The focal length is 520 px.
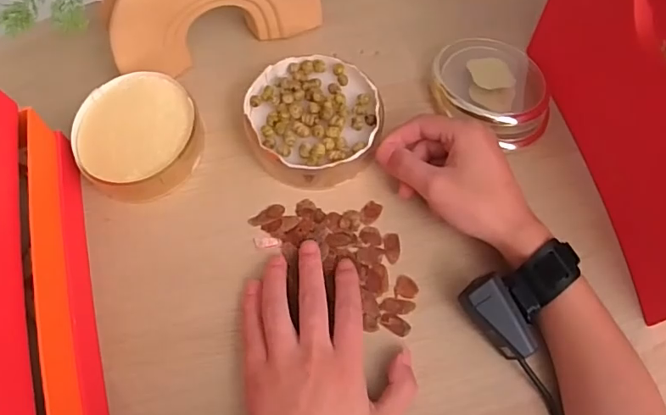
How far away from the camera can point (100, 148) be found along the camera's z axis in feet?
1.383

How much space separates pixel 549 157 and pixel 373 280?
0.737 feet

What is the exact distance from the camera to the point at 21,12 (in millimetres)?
328

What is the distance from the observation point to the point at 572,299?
1.161ft

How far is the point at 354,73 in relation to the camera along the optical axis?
452 mm

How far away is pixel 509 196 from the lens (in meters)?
0.385

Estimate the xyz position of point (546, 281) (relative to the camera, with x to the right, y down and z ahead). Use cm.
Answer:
(15.9, 5.1, 35.7)

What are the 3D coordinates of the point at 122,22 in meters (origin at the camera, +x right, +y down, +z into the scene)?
(-0.168, -0.158, 0.390)

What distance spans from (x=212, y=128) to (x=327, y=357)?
240 millimetres

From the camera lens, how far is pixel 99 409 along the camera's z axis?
35.1cm

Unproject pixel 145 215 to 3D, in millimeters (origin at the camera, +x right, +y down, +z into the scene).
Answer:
(-162, 6, 432)

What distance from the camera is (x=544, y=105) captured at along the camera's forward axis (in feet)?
1.527

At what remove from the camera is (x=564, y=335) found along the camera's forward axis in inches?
14.03

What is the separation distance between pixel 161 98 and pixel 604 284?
16.87 inches

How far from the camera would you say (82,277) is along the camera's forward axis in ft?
1.291
